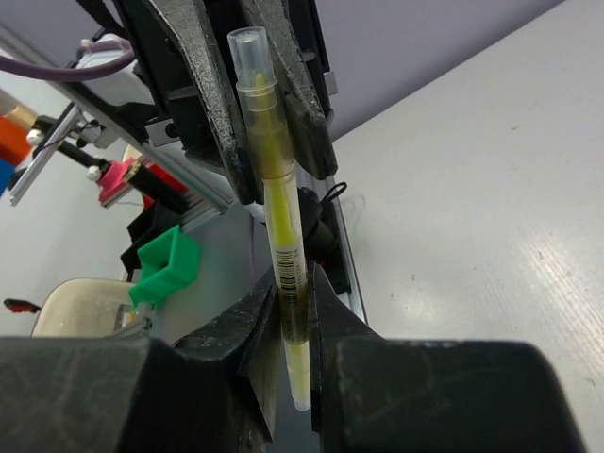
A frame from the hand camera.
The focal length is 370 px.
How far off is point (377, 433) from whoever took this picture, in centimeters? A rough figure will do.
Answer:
Roughly 3 cm
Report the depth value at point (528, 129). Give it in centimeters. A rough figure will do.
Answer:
Roughly 55 cm
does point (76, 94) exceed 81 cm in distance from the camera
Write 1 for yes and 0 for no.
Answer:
0
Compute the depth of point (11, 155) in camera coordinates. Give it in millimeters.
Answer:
Roughly 2472 mm
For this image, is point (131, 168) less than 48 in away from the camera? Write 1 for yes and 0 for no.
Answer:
1
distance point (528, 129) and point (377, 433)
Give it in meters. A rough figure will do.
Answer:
Roughly 0.64 m
